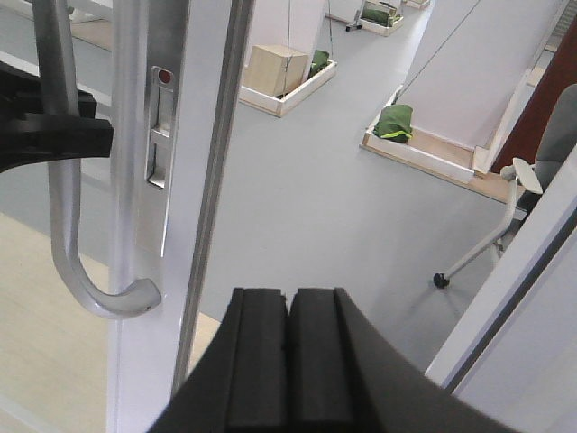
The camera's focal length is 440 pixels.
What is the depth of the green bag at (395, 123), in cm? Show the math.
Real span ≈ 19.0 cm
Edge pixels: (377, 123), (409, 123)
Span in pixels = 409 - 377 = 32 px
Distance = focal length · real span / span in pixels = 440 · 19.0 / 32 = 261.2 cm
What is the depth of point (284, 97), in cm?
269.7
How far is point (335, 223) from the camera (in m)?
1.899
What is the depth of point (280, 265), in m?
1.605
